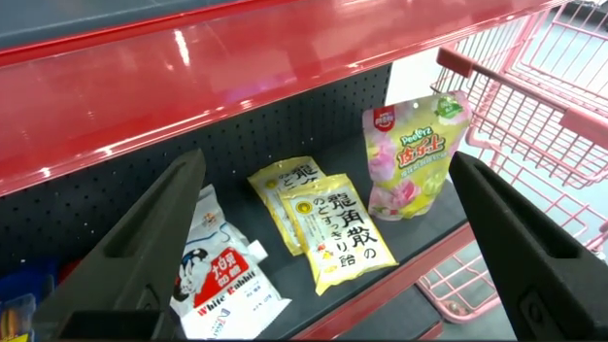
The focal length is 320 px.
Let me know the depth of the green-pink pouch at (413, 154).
I'd estimate 19.1 in.
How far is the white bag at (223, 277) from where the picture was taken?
17.4 in, roughly.
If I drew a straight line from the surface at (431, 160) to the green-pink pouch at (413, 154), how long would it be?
Approximately 1.6 in.
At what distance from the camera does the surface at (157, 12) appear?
Approximately 4.6 in.
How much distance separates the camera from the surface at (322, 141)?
Estimated at 26.1 in.
